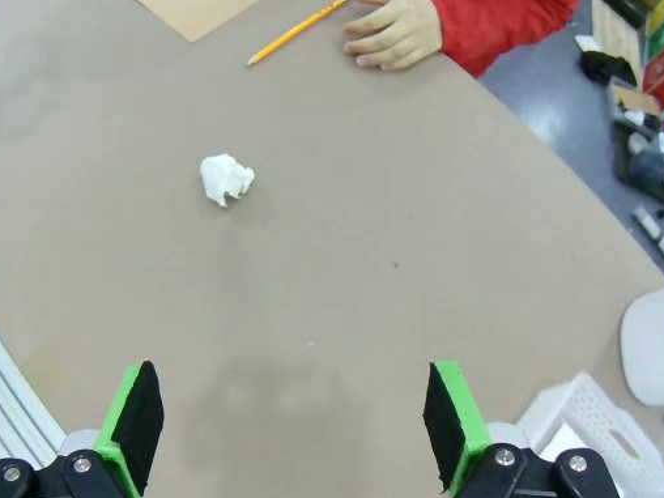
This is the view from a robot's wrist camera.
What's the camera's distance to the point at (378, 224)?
0.472 m
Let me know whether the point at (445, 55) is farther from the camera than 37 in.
No
